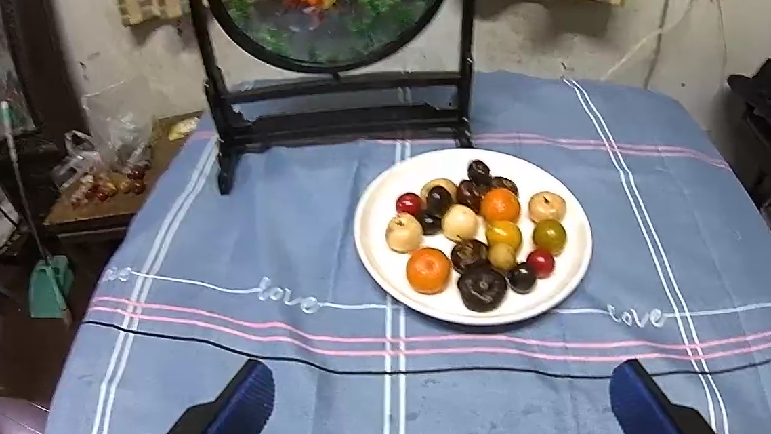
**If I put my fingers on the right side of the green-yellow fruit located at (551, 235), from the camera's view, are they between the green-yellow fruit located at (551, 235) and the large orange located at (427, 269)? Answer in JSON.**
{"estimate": "no"}

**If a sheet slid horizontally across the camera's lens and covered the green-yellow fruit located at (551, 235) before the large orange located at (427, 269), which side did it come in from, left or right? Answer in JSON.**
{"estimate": "right"}

